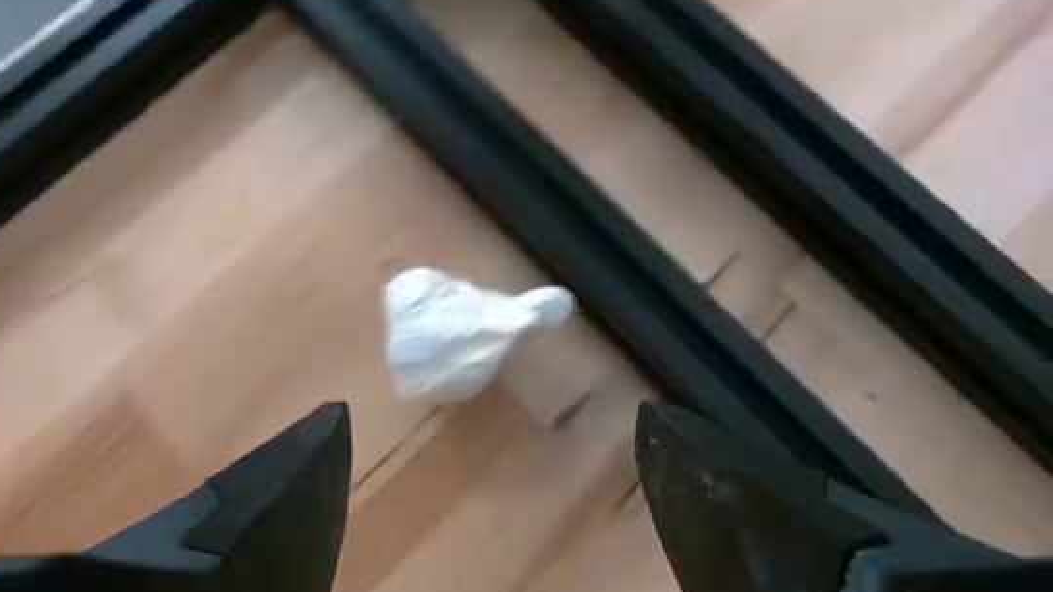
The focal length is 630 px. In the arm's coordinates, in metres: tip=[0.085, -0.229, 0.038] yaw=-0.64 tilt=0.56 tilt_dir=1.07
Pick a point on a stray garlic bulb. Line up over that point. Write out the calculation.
Stray garlic bulb: at (456, 330)
Spot straight below the gripper: (507, 432)
Offset right in the image ≈ -0.011 m
Offset up in the image ≈ 0.023 m
Image right, in the arm's axes = (cos(yaw), sin(yaw)) = (cos(-0.64), sin(-0.64)) = (0.802, -0.597)
Image up, in the arm's axes = (-sin(yaw), cos(yaw)) = (0.597, 0.802)
Move = offset right × image right + offset up × image up = -0.011 × (0.802, -0.597) + 0.023 × (0.597, 0.802) = (0.005, 0.025) m
New position = tip + move = (0.085, -0.229) + (0.005, 0.025) = (0.090, -0.204) m
Distance to move = √(0.005² + 0.025²) = 0.025 m
Lined up already (within 0.02 m)? 0.025 ≥ 0.02, so no
